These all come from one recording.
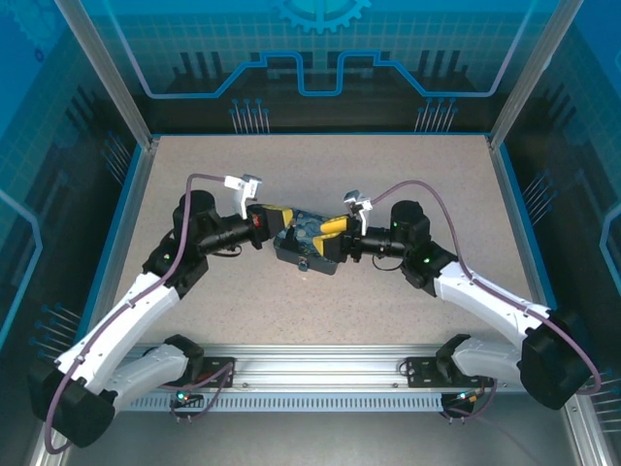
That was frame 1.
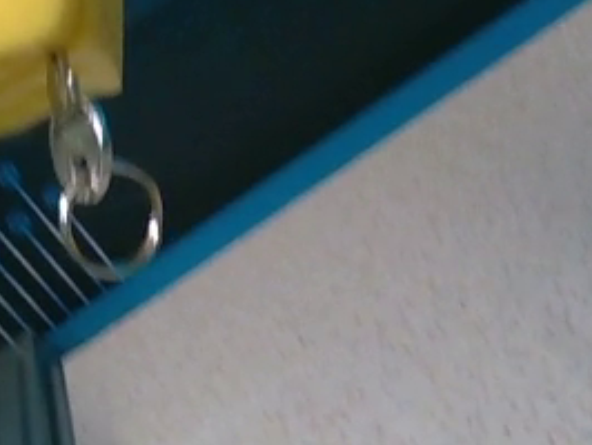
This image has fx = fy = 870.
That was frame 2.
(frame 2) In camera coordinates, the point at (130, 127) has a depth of 707 millimetres.
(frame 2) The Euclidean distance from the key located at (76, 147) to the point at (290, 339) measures 446 millimetres.
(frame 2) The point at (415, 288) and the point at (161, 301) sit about 225 millimetres from each other.
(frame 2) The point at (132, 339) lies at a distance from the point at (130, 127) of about 174 millimetres.
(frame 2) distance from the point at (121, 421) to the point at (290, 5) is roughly 354 millimetres
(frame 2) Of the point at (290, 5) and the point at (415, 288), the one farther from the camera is the point at (290, 5).
